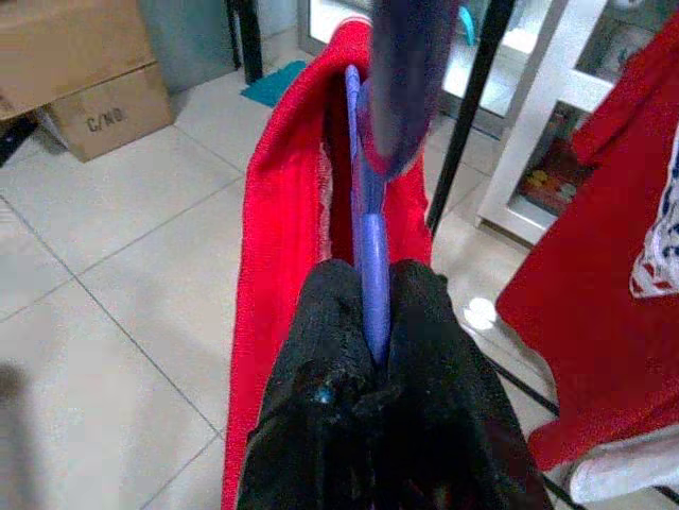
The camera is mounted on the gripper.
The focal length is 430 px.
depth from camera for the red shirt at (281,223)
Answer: about 139 millimetres
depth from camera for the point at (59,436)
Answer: about 811 millimetres
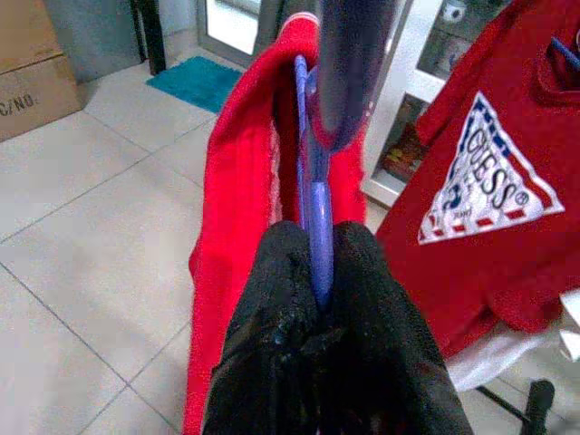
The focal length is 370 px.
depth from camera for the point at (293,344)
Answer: about 61 millimetres
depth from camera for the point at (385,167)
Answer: about 1229 millimetres
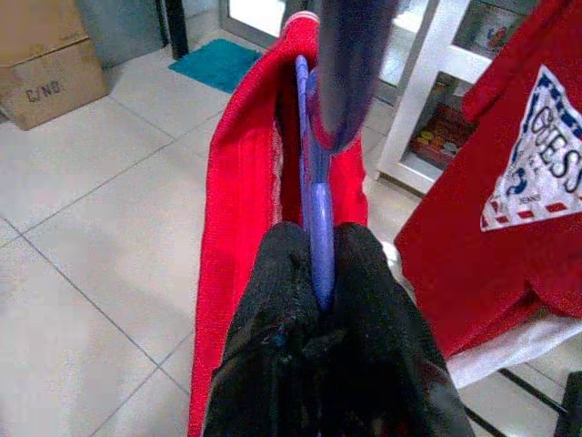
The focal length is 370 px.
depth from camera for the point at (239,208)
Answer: about 142 millimetres
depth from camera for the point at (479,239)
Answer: about 549 millimetres
